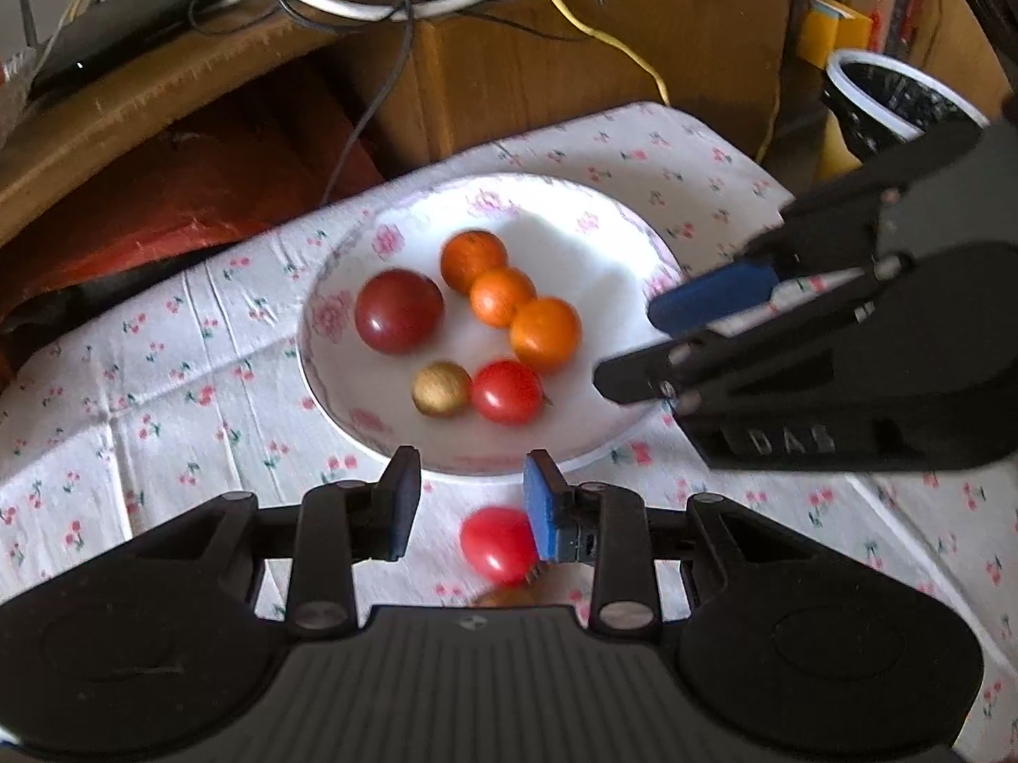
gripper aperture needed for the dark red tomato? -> 4.2 centimetres
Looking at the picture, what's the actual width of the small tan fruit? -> 2.5 centimetres
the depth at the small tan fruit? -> 21.6 centimetres
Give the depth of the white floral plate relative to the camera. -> 27.2 centimetres
